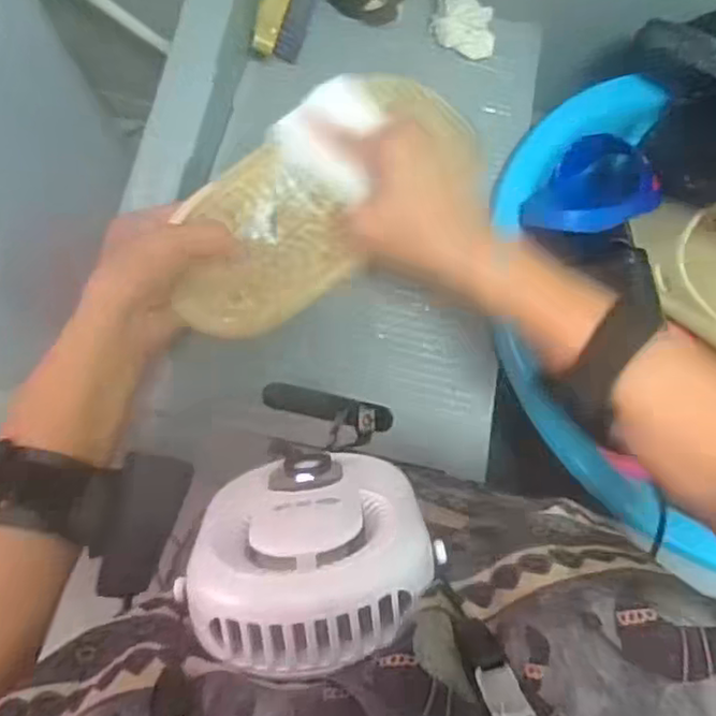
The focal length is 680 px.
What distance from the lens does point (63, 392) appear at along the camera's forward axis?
13.47 inches

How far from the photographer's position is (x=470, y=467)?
0.497 metres

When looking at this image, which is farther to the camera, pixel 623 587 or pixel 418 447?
pixel 418 447

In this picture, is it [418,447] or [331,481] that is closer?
[331,481]

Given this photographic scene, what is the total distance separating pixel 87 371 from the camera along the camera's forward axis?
351 mm

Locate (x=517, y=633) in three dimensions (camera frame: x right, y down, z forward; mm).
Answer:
(47, 81, 203)

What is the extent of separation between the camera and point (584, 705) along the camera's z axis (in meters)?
0.175

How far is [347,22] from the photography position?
612mm

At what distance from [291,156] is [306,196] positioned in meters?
0.035

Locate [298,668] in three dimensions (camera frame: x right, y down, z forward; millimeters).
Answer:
(-17, 91, 204)

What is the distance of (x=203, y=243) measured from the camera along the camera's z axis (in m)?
0.392

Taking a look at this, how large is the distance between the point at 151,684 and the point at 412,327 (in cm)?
35.7

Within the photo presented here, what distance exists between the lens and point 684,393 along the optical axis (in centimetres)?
32.2

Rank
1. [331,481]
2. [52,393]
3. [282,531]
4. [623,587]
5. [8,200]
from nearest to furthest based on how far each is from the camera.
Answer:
[623,587] < [282,531] < [331,481] < [52,393] < [8,200]

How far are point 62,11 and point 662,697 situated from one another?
1.072m

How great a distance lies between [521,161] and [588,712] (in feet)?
1.568

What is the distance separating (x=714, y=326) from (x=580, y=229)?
16.1cm

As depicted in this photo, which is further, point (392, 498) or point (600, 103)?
point (600, 103)

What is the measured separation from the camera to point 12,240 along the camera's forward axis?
2.479 feet

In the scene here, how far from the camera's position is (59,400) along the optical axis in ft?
1.117

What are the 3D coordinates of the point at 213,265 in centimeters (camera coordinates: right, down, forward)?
(-8.8, -5.7, 41.2)

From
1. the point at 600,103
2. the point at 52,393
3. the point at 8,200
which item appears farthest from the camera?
the point at 8,200

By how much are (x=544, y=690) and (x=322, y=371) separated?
1.163 feet
